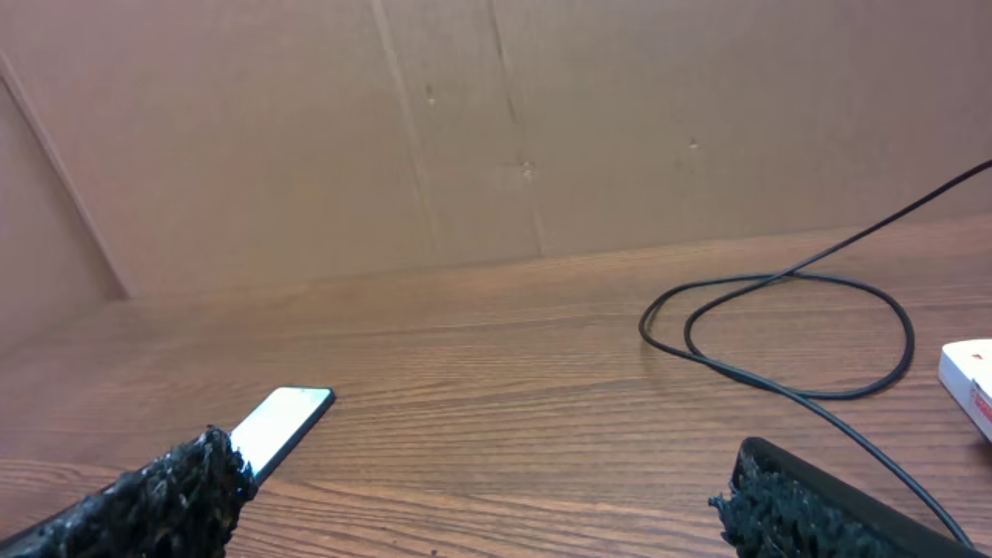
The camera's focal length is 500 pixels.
Prompt: which way to slide the phone at pixel (270, 431) so it lines up with the gripper, left or right in the photo?
Response: right

Prompt: Which side of the white adapter at pixel (966, 361) is the phone at pixel (270, 431) on in the image, left or right?
Response: left

Prompt: Moving forward 400 millimeters, would the gripper's fingertips go farther than the white adapter at pixel (966, 361)? Write 1 for yes and 0 for no.
Response: 1

Prompt: In camera depth, does carrying the phone at pixel (270, 431) to the white adapter at pixel (966, 361) take it farther from the lens or closer to the lens?
Response: closer

